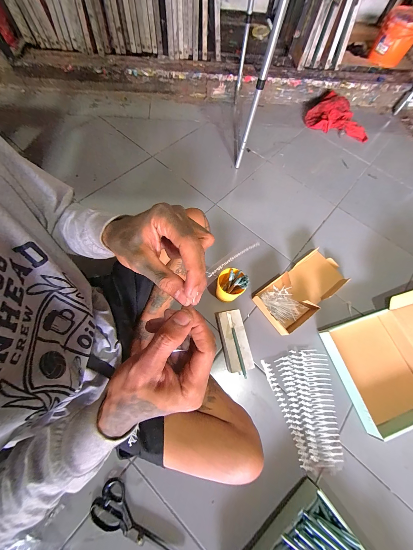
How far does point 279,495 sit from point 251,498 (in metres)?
0.071

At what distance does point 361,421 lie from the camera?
0.560 meters

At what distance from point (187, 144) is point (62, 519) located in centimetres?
135.8

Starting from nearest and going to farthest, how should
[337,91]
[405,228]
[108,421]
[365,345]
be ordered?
[108,421], [365,345], [405,228], [337,91]

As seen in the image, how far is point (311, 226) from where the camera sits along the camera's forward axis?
0.819 m

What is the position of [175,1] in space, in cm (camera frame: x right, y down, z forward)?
(-13.5, -118.3, 84.1)

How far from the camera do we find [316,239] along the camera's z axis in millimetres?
802

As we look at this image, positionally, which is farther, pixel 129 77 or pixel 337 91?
pixel 337 91

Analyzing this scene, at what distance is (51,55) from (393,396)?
191.6 centimetres

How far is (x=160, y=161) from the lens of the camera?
3.004 ft

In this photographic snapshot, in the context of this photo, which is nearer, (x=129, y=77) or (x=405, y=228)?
(x=405, y=228)

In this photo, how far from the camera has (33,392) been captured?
249 mm

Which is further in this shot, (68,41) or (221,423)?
(68,41)

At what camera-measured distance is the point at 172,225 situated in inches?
7.04

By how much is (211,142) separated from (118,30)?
636mm

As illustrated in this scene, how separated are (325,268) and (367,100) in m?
1.155

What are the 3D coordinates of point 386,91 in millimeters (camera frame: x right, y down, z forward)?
(1004, -1021, 1084)

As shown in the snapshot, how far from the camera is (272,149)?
0.991m

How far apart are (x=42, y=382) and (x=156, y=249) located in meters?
0.256

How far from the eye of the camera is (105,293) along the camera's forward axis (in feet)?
1.654

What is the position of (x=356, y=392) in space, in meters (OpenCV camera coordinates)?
(0.443, 0.349, 0.576)

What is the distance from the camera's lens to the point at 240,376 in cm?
60.1

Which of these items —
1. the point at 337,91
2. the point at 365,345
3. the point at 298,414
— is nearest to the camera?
the point at 298,414
